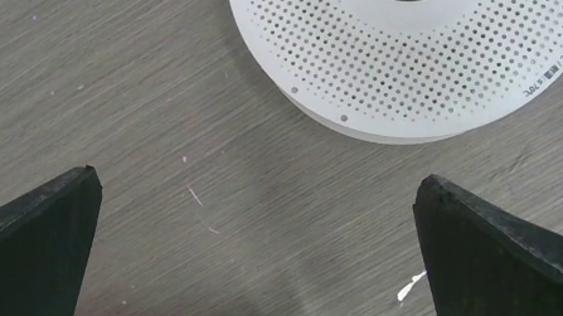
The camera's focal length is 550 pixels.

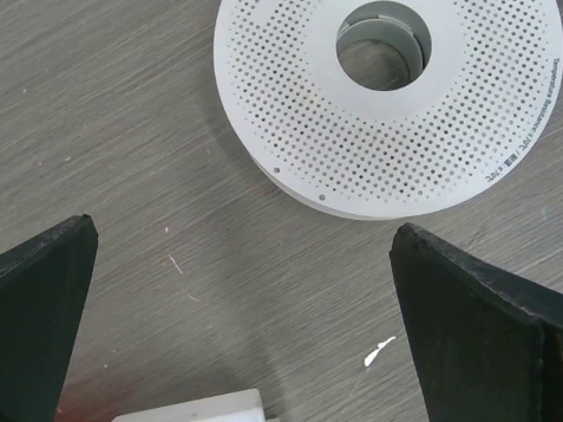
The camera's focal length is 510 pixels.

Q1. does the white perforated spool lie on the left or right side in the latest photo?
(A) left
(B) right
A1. (B)

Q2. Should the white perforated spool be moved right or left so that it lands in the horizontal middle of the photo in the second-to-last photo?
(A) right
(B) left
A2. (B)

